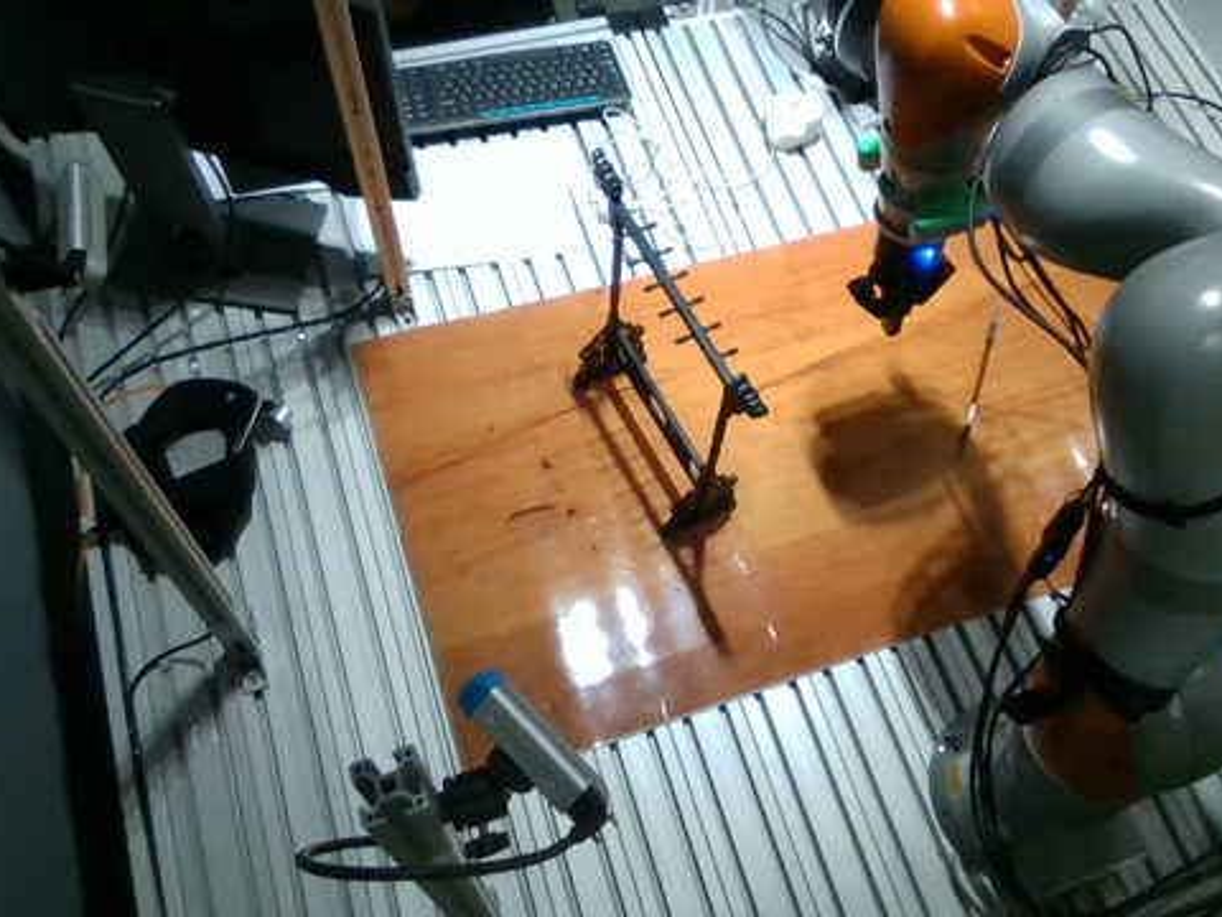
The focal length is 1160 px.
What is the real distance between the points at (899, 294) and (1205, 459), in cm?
53.9
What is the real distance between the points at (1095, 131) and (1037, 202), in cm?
6.5
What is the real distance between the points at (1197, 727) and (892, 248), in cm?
55.4
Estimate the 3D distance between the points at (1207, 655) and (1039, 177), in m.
0.394
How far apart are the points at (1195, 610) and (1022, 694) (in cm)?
18.1
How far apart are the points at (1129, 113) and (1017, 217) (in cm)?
11.1
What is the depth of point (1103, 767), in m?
0.952
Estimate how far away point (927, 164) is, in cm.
109.4
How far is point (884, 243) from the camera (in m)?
1.220
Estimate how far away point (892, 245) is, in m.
1.210
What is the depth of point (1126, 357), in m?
0.769
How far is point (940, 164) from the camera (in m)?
1.090
